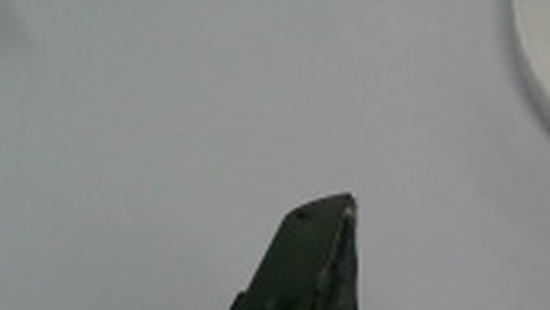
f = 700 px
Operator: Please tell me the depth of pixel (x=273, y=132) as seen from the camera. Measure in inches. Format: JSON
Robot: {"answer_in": 10.2}
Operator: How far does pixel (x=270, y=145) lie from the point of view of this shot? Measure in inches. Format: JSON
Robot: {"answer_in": 10.2}
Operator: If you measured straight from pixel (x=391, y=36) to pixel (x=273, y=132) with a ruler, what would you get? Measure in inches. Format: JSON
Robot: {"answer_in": 2.2}
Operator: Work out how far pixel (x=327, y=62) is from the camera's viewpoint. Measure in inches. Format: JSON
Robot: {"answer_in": 10.5}
